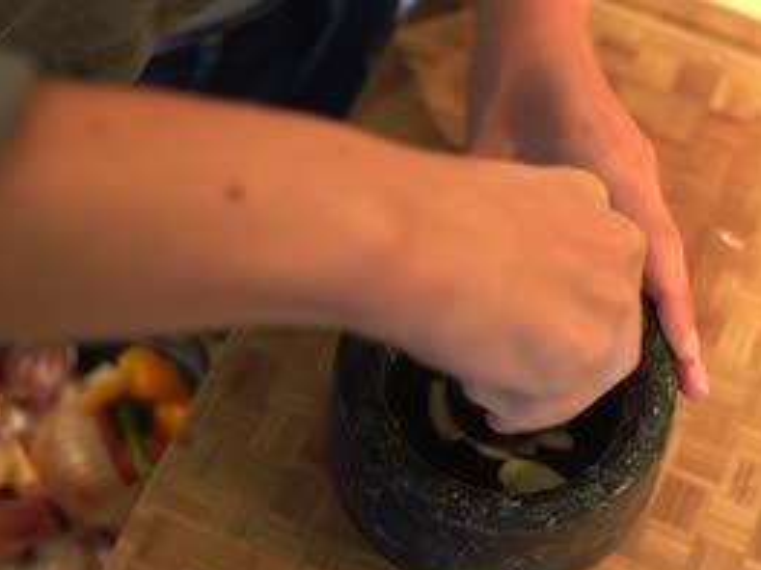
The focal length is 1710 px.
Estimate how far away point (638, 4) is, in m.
0.87
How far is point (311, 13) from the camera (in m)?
1.05
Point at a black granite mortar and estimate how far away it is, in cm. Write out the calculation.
Position in the image: (481, 516)
Opposite edges: (334, 481), (652, 484)
Size in the image = √((652 - 334)² + (484 - 481)²) = 318 px
Physical size ≈ 13.3 cm
Distance = focal length · physical size / size in the image = 1710 · 13.3 / 318 = 71.5 cm
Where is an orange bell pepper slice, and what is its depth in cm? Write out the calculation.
Position in the image: (140, 380)
Opposite edges: (82, 397), (180, 374)
Size in the image = √((180 - 82)² + (397 - 374)²) = 101 px
Physical size ≈ 6.1 cm
Distance = focal length · physical size / size in the image = 1710 · 6.1 / 101 = 103.3 cm
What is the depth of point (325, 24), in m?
1.06
